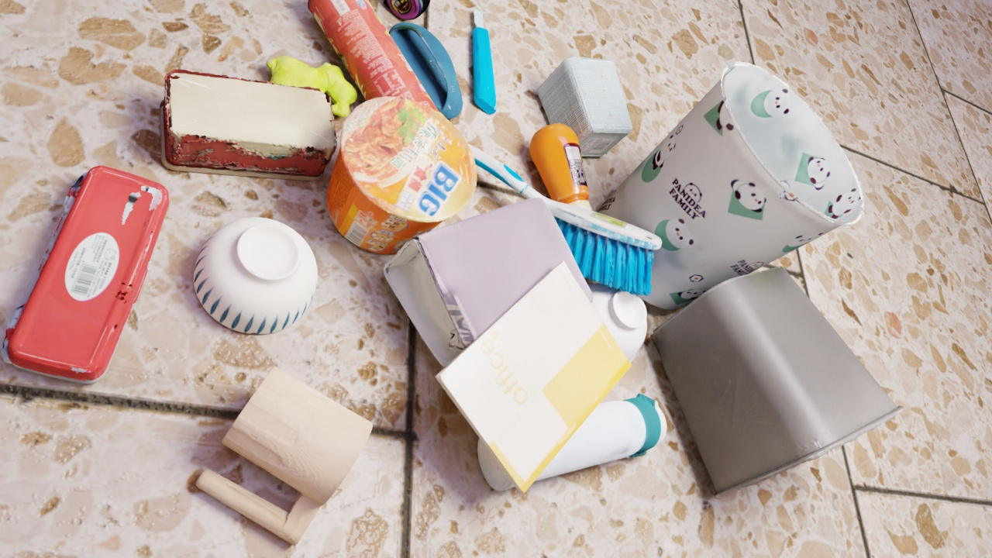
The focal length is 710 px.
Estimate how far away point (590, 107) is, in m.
0.96
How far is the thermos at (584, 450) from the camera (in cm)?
78.0
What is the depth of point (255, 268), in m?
0.66
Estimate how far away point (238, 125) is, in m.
0.70
